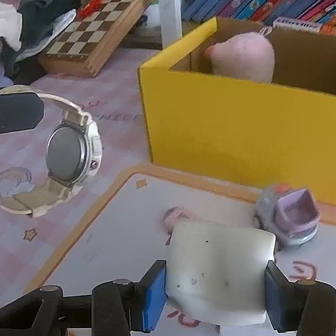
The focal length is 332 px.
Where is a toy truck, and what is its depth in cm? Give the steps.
Location: (288, 220)
Edge pixels: (283, 246), (289, 188)
Size in pixels = sqrt((289 - 283)^2 + (246 - 188)^2) = 58 px
Physical size ≈ 4.9 cm
Depth = focal length * physical size / size in pixels = 332 * 4.9 / 58 = 28.0 cm
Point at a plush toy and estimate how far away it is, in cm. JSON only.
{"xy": [243, 58], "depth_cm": 37.6}
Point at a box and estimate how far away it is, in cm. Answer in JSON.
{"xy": [268, 142], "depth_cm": 29.4}
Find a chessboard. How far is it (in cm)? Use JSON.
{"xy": [99, 27], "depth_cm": 55.5}
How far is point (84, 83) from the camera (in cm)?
54.0
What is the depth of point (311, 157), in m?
0.288
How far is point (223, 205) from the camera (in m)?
0.321
